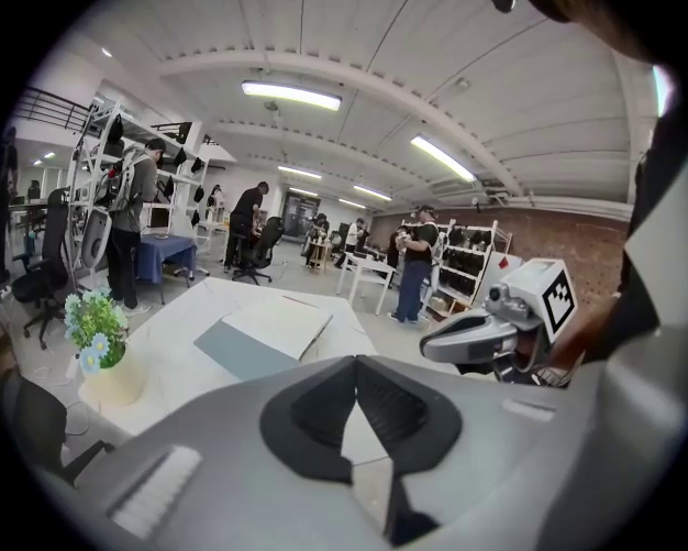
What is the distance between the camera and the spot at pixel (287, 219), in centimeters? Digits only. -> 482
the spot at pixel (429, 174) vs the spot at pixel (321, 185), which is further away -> spot at pixel (321, 185)
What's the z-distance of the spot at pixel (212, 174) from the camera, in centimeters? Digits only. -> 416
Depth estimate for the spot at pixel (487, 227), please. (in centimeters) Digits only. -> 267
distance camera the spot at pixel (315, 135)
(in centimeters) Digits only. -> 275
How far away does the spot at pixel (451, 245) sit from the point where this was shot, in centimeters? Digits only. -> 290
